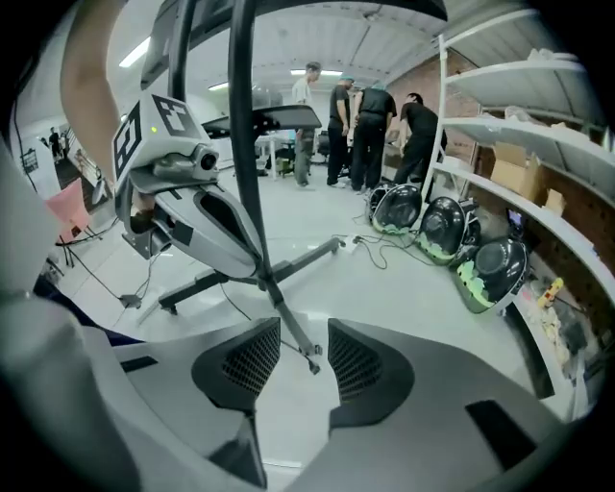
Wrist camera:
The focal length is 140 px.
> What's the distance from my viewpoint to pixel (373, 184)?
Somewhere near 1.75 m.
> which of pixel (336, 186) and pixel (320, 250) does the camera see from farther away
That's pixel (336, 186).
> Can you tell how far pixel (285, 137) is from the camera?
Roughly 2.24 m from the viewpoint.
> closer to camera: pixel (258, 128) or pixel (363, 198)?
Pixel (258, 128), it seems.
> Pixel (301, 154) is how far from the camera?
Looks like 1.61 m.
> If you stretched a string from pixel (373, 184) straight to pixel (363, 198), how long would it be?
Somewhere around 0.29 m.
